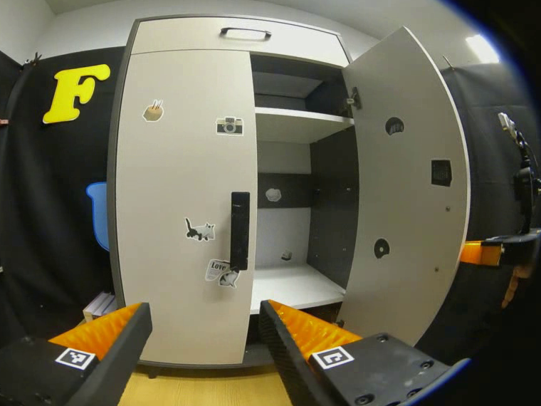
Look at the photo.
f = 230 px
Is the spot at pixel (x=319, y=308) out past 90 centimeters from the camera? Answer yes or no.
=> No.
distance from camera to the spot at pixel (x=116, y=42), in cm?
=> 57.9
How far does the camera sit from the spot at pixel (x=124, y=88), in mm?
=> 311
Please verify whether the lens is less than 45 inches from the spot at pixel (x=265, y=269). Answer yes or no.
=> Yes.
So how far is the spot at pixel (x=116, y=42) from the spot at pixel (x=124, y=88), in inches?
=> 28.0
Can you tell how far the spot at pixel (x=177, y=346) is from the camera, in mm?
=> 378
